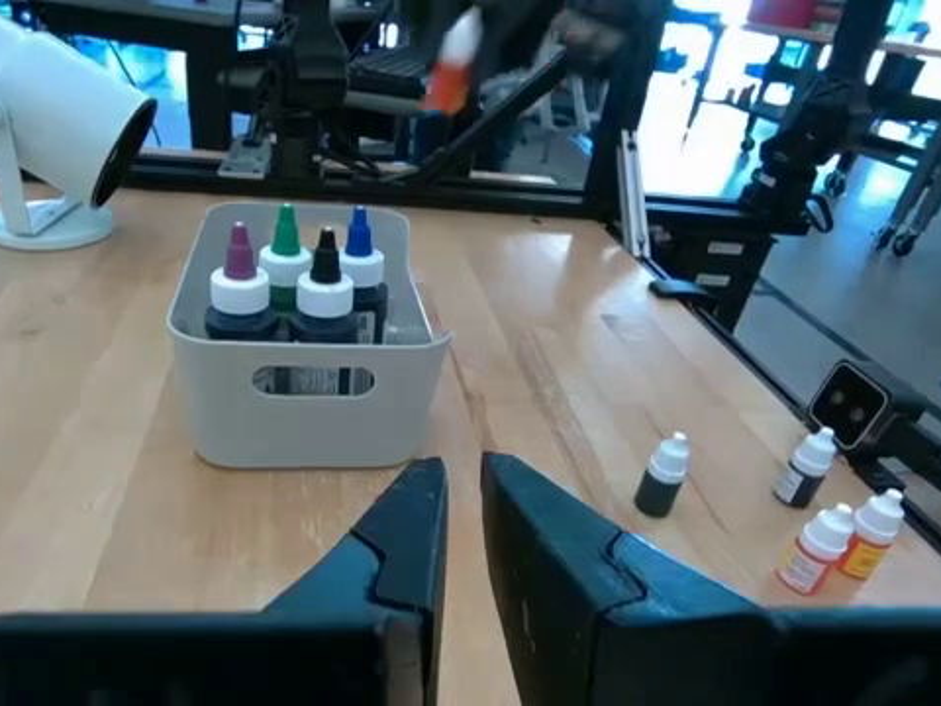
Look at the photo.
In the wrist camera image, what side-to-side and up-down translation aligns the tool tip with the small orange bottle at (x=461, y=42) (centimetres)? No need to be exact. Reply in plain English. The end effector points straight at the small orange bottle at (x=461, y=42) after shifting 2 centimeters to the right and 10 centimeters up.
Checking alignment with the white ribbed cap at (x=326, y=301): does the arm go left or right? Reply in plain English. To bring the tool in line with the white ribbed cap at (x=326, y=301), nudge it left.
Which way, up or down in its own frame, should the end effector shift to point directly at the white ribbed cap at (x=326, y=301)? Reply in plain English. In the tool frame, the vertical direction toward the white ribbed cap at (x=326, y=301) is down.
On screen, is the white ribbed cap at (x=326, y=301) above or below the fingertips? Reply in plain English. The white ribbed cap at (x=326, y=301) appears above the fingertips in the photo.
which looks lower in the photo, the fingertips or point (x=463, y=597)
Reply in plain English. In the photo, point (x=463, y=597) appears lower than the fingertips.
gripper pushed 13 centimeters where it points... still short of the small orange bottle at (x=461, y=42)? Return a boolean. True
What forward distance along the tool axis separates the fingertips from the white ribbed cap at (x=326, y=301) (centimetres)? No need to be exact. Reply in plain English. The fingertips would draw even with the white ribbed cap at (x=326, y=301) after a forward move of 19 centimeters.
